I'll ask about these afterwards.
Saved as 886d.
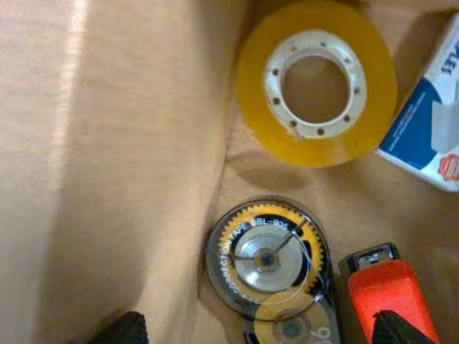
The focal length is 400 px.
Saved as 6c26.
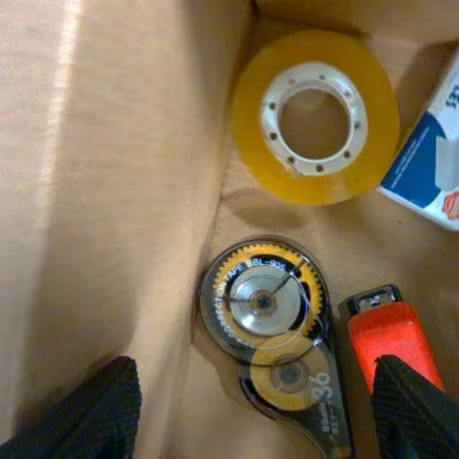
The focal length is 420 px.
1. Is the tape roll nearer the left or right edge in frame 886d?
right
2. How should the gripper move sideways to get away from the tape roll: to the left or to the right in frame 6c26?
left
